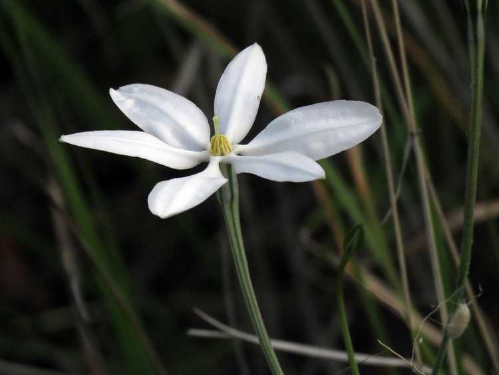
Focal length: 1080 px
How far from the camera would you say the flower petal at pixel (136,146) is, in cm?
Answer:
approx. 17.9 centimetres
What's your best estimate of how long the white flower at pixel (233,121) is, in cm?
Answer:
approx. 5.6 centimetres
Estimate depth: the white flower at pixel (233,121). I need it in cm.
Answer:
approx. 20.2 centimetres
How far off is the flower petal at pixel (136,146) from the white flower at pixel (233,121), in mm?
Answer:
approx. 29 millimetres
